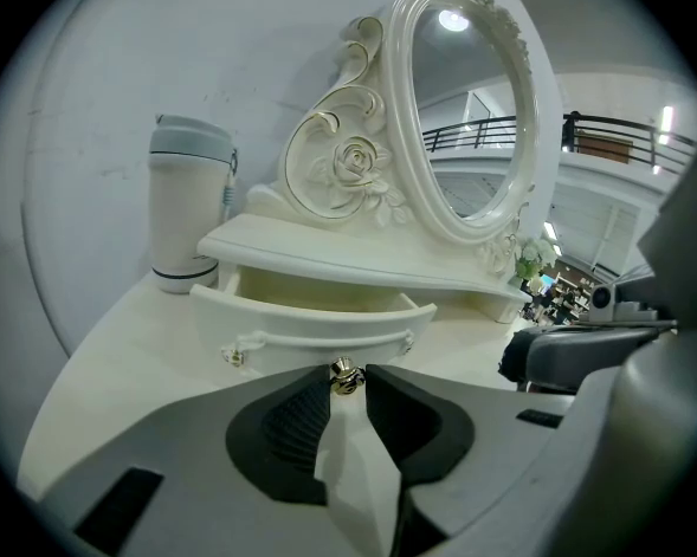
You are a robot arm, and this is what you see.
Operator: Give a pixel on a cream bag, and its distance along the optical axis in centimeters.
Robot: not visible
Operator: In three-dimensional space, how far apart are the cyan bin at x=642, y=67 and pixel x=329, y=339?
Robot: no cyan bin in this image
